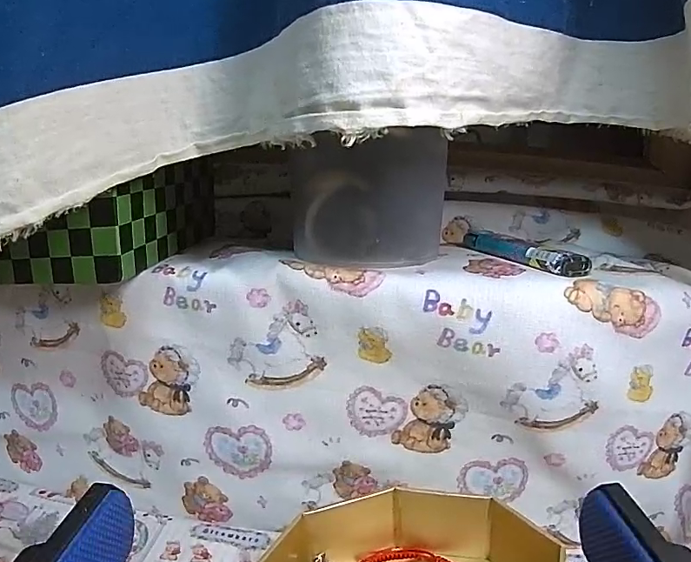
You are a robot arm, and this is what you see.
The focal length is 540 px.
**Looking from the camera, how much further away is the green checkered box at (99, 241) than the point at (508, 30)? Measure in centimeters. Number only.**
3.1

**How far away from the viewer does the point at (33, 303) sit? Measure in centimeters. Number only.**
25.5

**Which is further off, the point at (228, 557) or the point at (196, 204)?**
point at (196, 204)

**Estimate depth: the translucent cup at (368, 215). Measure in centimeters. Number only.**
24.7

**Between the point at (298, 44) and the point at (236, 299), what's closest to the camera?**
point at (298, 44)

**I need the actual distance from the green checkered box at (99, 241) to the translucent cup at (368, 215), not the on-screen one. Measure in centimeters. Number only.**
12.4

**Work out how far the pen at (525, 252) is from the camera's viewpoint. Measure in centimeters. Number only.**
25.8

